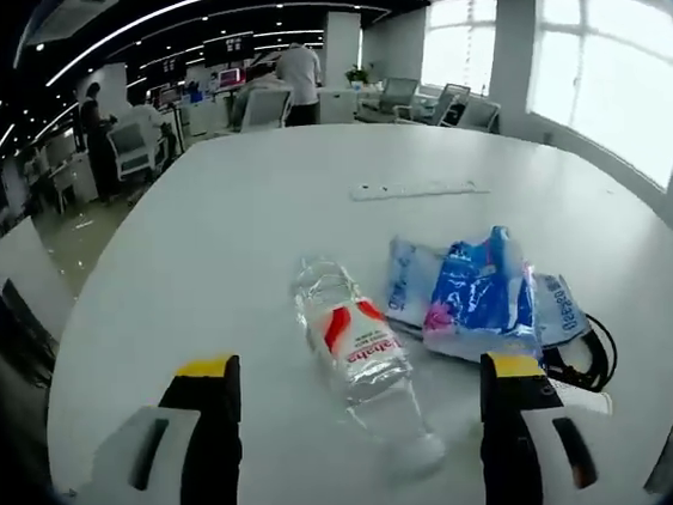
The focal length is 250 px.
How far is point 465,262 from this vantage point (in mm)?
212

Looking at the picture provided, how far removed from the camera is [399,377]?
0.126 meters

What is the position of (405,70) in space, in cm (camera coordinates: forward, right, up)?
(377.6, 124.7, 349.7)

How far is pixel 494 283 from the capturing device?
0.555 ft

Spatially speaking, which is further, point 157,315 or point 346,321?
point 157,315

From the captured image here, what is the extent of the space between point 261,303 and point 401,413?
15.5 centimetres

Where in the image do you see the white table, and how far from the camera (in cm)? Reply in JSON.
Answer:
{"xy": [239, 231], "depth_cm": 32.1}

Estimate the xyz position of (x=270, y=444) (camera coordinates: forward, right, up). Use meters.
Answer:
(0.130, -0.047, -0.129)

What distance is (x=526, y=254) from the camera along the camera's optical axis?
0.909 ft

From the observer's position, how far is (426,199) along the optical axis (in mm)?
387

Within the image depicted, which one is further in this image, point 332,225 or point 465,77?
point 465,77

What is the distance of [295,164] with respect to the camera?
1.681ft

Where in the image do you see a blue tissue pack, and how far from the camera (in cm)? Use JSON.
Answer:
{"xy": [481, 296], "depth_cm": 17.0}

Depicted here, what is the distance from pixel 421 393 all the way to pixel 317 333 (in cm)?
9.2

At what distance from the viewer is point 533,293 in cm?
18.1

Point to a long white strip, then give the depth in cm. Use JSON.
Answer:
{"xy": [417, 188], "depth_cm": 41.9}

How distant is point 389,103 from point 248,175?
8.355 ft

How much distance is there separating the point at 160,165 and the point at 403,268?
8.811ft

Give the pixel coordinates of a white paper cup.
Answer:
[588, 399]

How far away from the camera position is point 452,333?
15.6cm

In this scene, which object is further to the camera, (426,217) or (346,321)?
(426,217)

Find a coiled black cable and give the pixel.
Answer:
(593, 351)

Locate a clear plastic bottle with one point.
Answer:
[353, 344]
